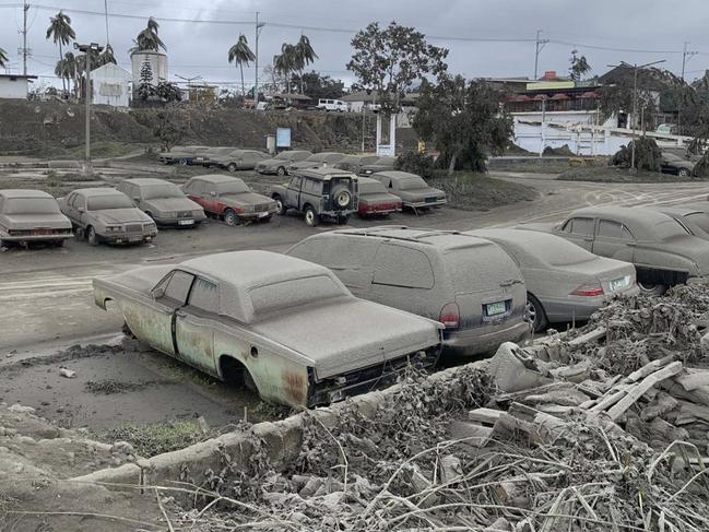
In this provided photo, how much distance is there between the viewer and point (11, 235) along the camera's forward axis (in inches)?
680

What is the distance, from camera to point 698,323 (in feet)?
28.4

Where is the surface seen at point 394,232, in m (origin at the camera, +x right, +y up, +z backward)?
(0.55, 0.46, -9.88)

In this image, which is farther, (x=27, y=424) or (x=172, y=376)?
(x=172, y=376)

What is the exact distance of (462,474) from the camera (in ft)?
15.3

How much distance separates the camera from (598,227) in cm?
1323

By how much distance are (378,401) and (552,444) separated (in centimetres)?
169

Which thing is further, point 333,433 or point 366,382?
point 366,382

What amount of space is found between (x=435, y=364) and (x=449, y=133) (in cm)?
2685

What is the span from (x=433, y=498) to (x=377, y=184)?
879 inches

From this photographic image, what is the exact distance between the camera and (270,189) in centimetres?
2605

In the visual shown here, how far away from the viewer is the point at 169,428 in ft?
21.1

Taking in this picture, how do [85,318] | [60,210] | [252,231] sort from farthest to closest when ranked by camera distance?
[252,231], [60,210], [85,318]

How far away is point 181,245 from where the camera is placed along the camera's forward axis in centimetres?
2027

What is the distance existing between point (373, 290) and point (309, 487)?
4.47 m

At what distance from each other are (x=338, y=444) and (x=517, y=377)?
211 cm

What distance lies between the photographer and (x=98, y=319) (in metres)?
11.8

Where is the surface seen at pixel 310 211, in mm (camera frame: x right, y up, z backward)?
(-1465, 1831, -24141)

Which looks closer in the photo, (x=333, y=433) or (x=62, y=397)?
(x=333, y=433)

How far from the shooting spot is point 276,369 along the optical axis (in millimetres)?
6773

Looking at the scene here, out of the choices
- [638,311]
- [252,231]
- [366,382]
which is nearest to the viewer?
[366,382]

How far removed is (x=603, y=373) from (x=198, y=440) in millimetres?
3800

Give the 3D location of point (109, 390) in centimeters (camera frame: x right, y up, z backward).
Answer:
(-272, -138, -800)
